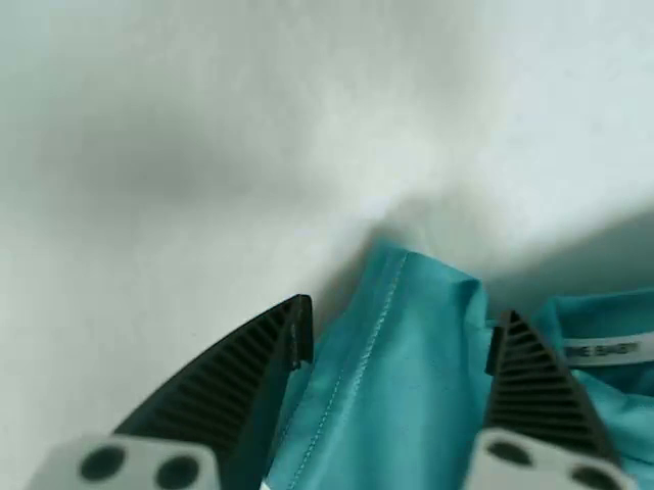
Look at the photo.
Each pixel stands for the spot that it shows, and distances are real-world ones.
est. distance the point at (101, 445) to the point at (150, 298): 0.104 m
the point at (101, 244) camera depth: 0.165 m
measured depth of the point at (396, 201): 0.164 m
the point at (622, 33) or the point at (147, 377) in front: The point at (622, 33)
